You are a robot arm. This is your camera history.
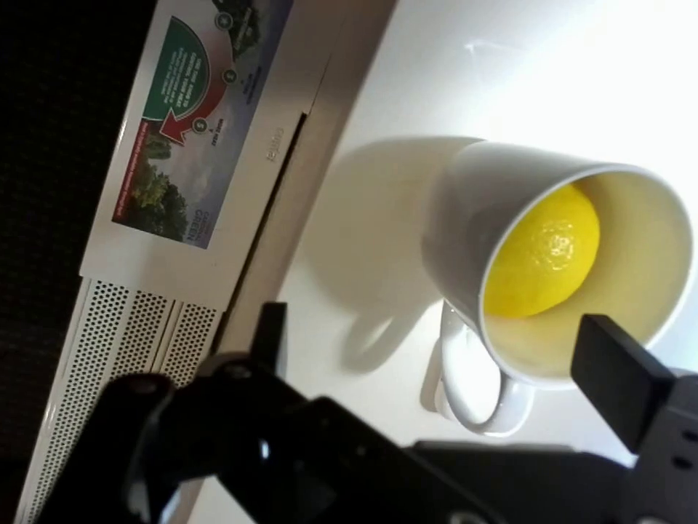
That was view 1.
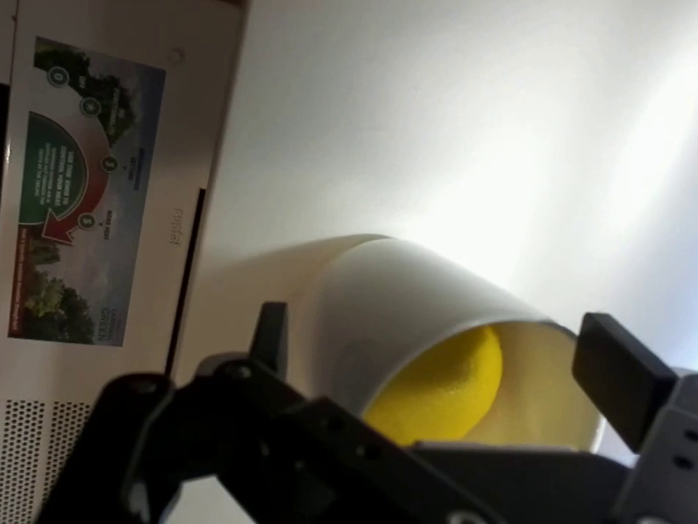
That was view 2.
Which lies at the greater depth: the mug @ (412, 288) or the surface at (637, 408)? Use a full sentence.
Of the mug @ (412, 288) and the surface at (637, 408), the one sitting further away is the mug @ (412, 288).
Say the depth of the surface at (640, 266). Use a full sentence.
In this image, the depth of the surface at (640, 266) is roughly 30.4 cm.
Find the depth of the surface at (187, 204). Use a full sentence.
In camera coordinates, the surface at (187, 204) has a depth of 38.1 cm.
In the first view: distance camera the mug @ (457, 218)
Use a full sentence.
The mug @ (457, 218) sits 22.8 cm from the camera.
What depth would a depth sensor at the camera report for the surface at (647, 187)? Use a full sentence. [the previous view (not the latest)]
The range from the camera to the surface at (647, 187) is 20.7 cm.
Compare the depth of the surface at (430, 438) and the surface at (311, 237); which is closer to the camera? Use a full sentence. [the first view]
The surface at (430, 438) and the surface at (311, 237) differ in depth, and the closer of them is the surface at (311, 237).
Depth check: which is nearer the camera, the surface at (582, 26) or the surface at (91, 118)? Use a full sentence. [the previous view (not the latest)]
Weighing the surface at (582, 26) against the surface at (91, 118) for camera distance, the nearer is the surface at (582, 26).
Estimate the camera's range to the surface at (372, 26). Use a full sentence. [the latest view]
The range from the camera to the surface at (372, 26) is 21.2 cm.
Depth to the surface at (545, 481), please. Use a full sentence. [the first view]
The picture puts the surface at (545, 481) at a depth of 8.8 cm.
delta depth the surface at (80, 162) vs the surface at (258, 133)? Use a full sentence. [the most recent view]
The surface at (80, 162) sits deeper in the scene than the surface at (258, 133), by 14.1 cm.
